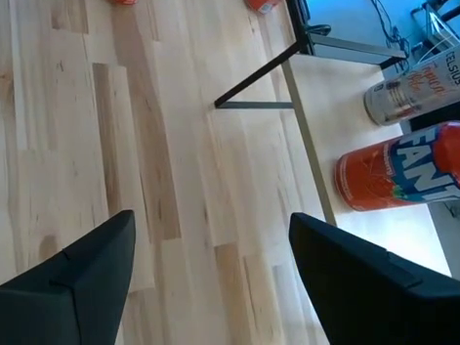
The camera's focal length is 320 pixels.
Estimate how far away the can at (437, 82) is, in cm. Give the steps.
Actual size ≈ 5.5 cm
Edges: (427, 59), (448, 104)
Apparent size = sqrt((448 - 427)^2 + (104 - 59)^2) = 50 px
Distance from the camera = focal length * actual size / apparent size = 320 * 5.5 / 50 = 35.2 cm
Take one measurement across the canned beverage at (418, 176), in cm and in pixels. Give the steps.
Actual size ≈ 6.1 cm
Edges: (412, 133), (422, 202)
Apparent size = sqrt((422 - 412)^2 + (202 - 133)^2) = 70 px
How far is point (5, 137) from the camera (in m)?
0.327
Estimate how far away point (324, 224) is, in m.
0.093
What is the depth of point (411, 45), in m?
2.896
